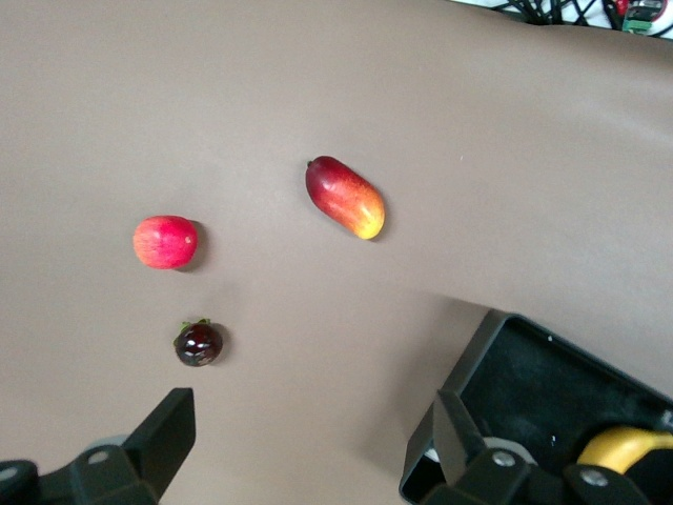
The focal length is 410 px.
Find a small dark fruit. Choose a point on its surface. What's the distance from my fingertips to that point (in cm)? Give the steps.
Where the fingertips would meet: pixel (314, 411), depth ≈ 16.4 cm
Small dark fruit: pixel (198, 343), depth ≈ 53.5 cm
Forward = object depth − fingertip depth = 53.5 − 16.4 = 37.1 cm
Right of the fingertips ≈ -17.6 cm
Down from the fingertips ≈ 5.2 cm
Distance = √(forward² + right² + down²) = √(37.1² + (-17.6)² + 5.2²) = 41.4 cm
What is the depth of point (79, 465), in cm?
10.1
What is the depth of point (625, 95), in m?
0.489
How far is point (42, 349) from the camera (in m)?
0.625
